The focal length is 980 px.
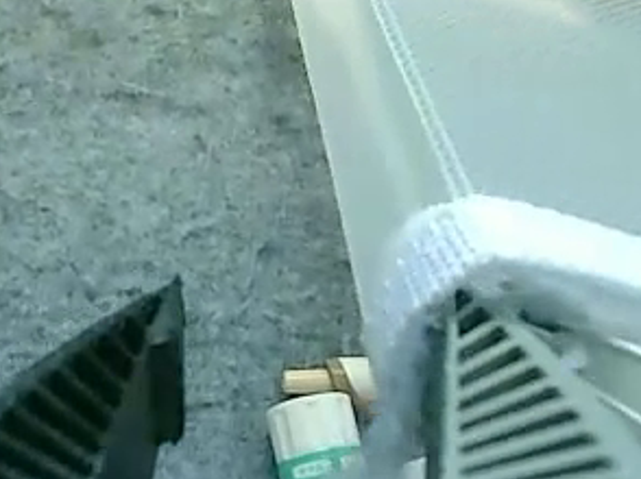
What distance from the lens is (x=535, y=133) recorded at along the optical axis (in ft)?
0.868

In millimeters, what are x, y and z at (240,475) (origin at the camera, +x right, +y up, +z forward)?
(-18, -53, 225)

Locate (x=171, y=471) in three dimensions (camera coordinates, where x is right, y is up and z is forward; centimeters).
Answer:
(-3.3, -5.2, 22.2)

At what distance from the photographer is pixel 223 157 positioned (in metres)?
0.259

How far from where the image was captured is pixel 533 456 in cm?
9.9

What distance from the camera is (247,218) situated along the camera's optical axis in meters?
0.253

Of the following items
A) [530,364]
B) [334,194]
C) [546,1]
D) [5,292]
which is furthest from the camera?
[546,1]

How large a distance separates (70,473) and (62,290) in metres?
0.142

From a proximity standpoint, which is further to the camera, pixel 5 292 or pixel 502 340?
pixel 5 292

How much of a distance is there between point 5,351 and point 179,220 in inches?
2.12

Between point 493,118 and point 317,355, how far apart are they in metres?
0.079

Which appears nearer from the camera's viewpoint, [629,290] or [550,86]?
[629,290]

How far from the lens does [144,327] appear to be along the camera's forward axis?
0.126m

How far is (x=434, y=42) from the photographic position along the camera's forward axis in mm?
273

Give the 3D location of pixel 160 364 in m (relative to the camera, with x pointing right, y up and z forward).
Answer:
(-0.020, -0.016, 0.123)

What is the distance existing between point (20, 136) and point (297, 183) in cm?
7.4

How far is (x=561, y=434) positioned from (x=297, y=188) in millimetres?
164

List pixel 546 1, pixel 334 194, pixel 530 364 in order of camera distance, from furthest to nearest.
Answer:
1. pixel 546 1
2. pixel 334 194
3. pixel 530 364

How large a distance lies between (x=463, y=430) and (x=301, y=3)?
7.72 inches

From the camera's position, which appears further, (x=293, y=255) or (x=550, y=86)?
(x=550, y=86)

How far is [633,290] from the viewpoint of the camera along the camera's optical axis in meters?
0.130

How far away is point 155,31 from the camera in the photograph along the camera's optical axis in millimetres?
273

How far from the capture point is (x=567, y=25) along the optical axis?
28.6 cm
